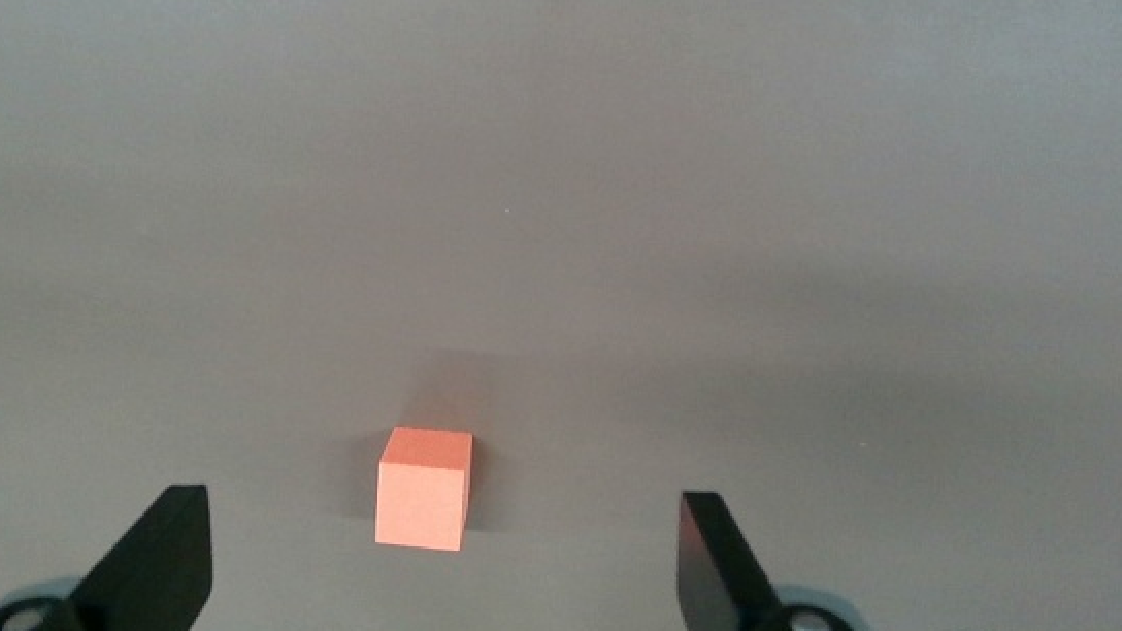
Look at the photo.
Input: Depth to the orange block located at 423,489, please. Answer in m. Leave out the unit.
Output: 0.560
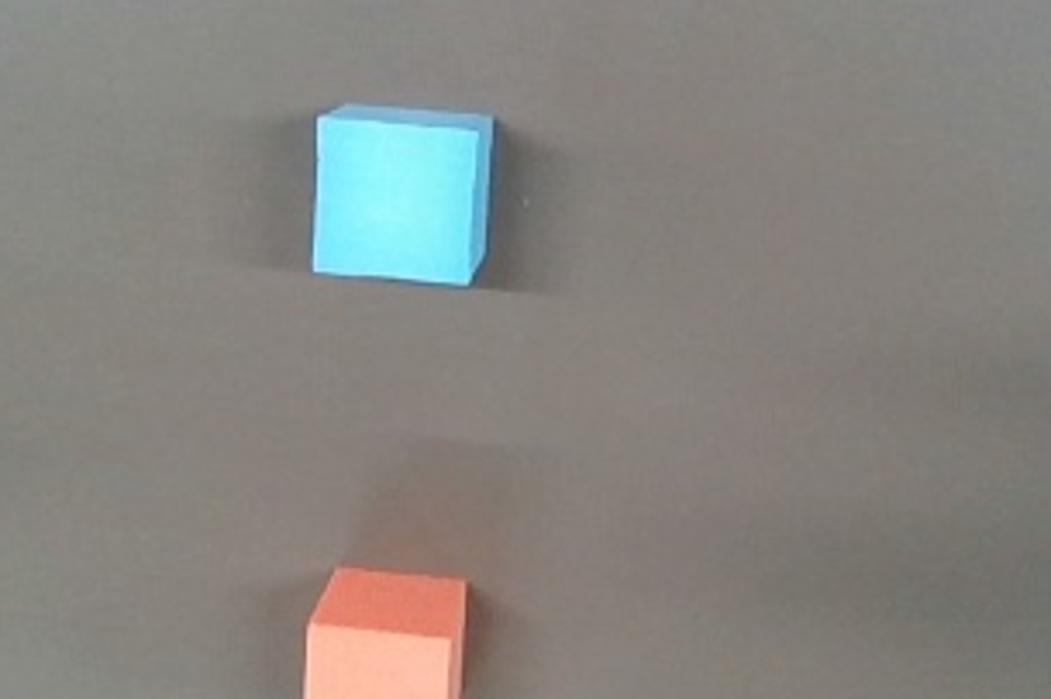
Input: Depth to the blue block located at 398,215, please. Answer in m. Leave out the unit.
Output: 0.503
